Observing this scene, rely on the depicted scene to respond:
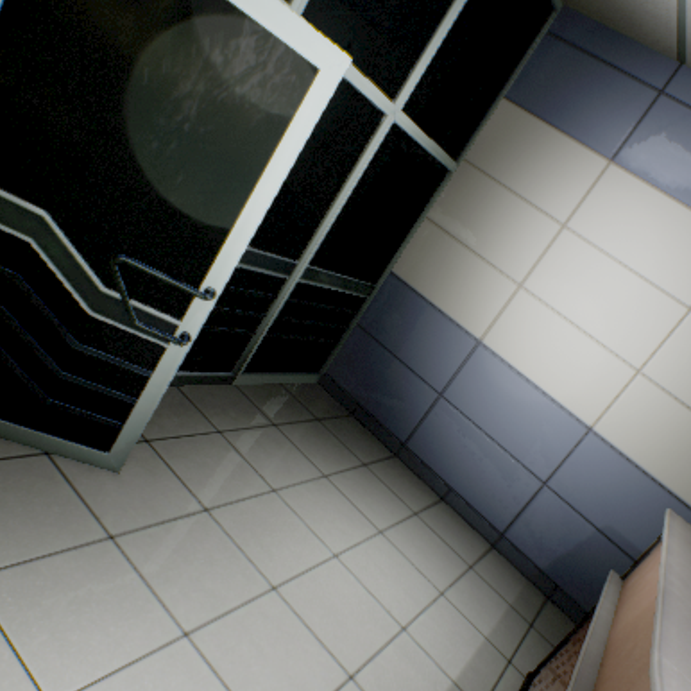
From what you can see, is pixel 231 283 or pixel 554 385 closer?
pixel 231 283

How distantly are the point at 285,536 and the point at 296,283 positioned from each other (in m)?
1.67

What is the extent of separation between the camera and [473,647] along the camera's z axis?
2881mm

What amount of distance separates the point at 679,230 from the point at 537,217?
92 centimetres

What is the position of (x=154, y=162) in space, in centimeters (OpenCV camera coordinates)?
(-65, -64, 215)

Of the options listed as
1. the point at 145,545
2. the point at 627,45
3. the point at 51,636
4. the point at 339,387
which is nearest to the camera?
the point at 51,636

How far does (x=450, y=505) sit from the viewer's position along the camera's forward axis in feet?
13.7

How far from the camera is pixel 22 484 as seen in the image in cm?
235

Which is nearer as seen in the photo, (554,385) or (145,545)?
(145,545)

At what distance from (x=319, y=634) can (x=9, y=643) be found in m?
1.15

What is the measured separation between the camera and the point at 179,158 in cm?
216

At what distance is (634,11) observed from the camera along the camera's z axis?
3.35 m

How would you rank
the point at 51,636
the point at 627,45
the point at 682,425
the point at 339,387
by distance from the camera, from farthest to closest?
the point at 339,387 > the point at 627,45 > the point at 682,425 > the point at 51,636

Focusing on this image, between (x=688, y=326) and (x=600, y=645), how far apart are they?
2250 mm

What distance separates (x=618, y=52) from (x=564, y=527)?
3.21 metres

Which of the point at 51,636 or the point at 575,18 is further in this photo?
the point at 575,18

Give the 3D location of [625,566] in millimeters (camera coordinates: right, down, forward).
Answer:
(1859, 1466, 3523)

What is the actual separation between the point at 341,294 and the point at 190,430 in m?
1.58

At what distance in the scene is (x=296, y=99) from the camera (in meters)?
2.14

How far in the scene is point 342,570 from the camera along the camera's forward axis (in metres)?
2.88

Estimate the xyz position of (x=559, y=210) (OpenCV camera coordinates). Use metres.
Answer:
(1.49, -0.93, 3.88)

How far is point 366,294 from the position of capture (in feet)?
14.9

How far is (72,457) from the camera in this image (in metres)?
2.58
